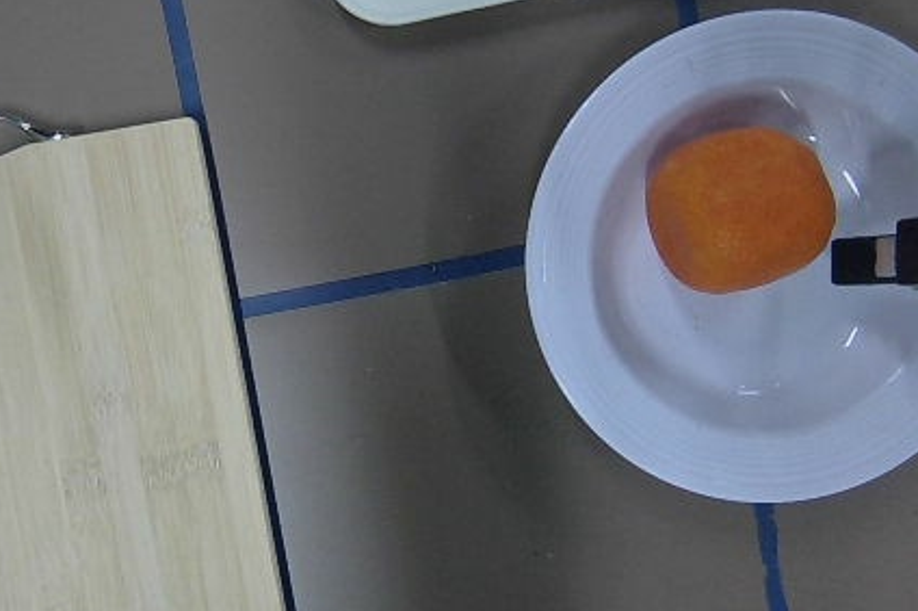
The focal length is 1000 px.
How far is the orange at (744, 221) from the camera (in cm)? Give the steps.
Physical span ≈ 6.8 cm
Edges: (715, 133), (765, 283)
Span in pixels = √((765 - 715)² + (283 - 133)²) = 158 px
Depth = focal length × physical span / span in pixels = 1000 × 6.8 / 158 = 43.0 cm
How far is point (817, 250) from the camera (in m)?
0.43
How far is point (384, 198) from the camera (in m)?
0.49
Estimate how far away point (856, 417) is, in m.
0.47
